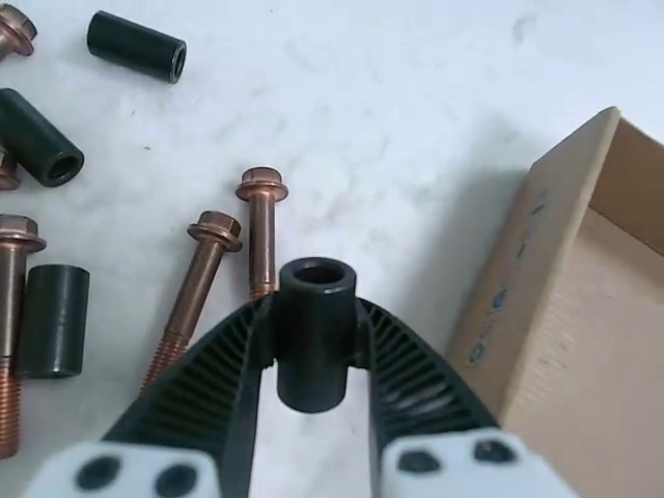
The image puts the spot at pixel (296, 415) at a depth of 174 mm.
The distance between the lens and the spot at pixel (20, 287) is 163 mm.
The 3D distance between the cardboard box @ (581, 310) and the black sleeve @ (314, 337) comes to 156 mm.
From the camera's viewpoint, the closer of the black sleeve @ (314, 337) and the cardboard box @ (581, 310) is the black sleeve.
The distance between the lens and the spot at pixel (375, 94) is 240 mm.
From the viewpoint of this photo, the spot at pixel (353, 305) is 123 mm away.
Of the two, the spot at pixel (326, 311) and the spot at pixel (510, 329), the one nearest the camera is the spot at pixel (326, 311).
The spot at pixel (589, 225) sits 234 mm from the camera.
